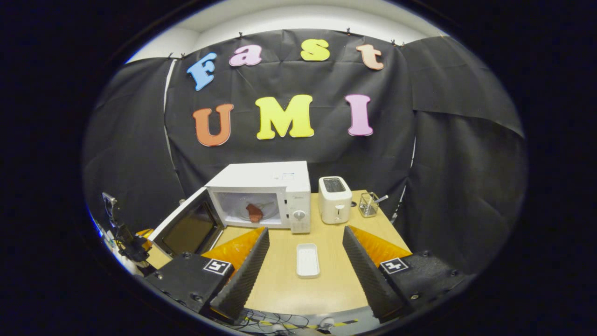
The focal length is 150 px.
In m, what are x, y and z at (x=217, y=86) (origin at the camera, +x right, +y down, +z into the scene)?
(-0.573, -0.673, 0.732)

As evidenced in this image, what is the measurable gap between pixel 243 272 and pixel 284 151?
3.044 feet

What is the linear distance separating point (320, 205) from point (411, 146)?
83.8 centimetres

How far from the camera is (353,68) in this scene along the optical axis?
0.725 metres

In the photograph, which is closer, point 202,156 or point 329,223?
point 329,223

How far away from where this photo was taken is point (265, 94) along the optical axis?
2.705 feet

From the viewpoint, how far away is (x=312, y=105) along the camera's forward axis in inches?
33.72

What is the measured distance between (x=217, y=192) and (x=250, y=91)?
2.439 ft

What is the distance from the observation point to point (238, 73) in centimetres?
72.1

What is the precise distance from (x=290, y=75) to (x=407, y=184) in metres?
1.264

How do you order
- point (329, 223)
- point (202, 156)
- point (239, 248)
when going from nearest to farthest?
point (239, 248) < point (329, 223) < point (202, 156)

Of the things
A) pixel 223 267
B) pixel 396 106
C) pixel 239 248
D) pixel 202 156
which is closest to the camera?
pixel 223 267

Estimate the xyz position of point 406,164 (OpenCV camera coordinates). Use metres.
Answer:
(0.809, -0.065, 0.912)

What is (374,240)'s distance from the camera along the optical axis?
0.101 meters

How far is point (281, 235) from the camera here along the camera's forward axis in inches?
22.97

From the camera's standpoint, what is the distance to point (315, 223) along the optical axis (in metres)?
0.661

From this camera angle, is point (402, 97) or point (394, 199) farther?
point (394, 199)

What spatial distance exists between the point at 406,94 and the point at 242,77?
1159 mm

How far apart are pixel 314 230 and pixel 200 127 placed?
3.428ft

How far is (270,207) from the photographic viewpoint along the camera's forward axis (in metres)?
0.672

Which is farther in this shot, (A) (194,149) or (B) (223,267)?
(A) (194,149)

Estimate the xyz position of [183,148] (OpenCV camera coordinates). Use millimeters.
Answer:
(-912, -208, 875)

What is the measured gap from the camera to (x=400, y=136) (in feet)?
2.805
